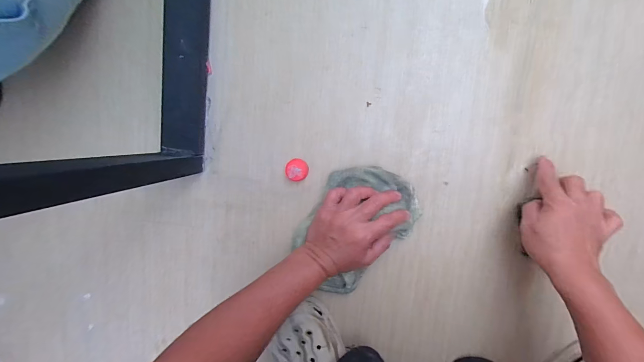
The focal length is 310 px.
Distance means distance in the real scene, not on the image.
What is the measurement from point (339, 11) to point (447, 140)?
8.28 inches

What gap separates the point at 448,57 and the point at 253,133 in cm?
26.4

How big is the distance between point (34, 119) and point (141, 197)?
0.192 meters

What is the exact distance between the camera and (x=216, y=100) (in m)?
0.418

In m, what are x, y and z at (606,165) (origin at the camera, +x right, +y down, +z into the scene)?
(0.346, -0.019, 0.383)

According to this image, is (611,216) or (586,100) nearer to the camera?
(611,216)

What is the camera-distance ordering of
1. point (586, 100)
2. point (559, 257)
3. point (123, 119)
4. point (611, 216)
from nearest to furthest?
point (559, 257) → point (611, 216) → point (586, 100) → point (123, 119)

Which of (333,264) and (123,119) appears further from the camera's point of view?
(123,119)

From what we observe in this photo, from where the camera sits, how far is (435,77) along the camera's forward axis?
39.1 cm

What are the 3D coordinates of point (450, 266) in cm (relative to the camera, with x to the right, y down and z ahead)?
(17.2, 11.5, 42.0)

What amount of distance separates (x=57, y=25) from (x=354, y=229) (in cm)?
39.0

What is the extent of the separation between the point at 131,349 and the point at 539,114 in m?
0.654

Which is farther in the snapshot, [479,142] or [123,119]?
[123,119]

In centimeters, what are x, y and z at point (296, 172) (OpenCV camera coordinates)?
(-3.4, -1.1, 40.7)

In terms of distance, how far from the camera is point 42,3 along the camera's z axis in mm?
317

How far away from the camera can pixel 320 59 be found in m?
0.400

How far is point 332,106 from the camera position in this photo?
405mm

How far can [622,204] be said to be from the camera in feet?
1.262

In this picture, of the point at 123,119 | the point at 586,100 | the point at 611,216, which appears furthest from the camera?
the point at 123,119

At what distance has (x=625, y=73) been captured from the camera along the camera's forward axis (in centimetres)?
37.2

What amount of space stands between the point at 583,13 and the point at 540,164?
18.1 centimetres

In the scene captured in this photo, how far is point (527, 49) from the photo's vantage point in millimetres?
378

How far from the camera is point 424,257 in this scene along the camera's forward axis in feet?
1.368
